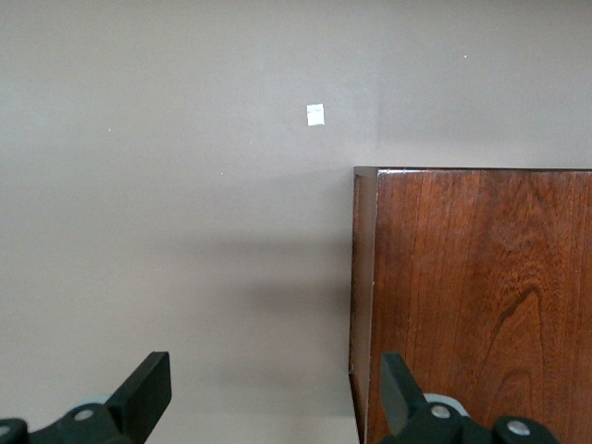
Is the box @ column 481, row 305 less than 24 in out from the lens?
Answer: Yes.
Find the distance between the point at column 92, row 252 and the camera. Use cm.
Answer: 57.3 cm.
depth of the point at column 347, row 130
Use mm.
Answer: 530 mm.
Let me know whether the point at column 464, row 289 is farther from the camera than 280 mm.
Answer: Yes.
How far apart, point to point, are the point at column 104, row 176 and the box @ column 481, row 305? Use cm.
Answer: 54.4 cm.
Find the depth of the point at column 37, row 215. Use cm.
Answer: 56.7 cm.
